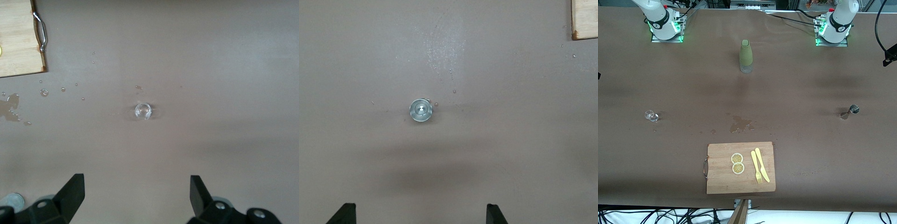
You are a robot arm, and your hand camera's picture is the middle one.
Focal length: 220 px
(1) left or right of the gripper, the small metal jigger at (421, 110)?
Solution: left
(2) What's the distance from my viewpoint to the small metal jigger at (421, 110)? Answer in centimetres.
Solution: 47.0 centimeters
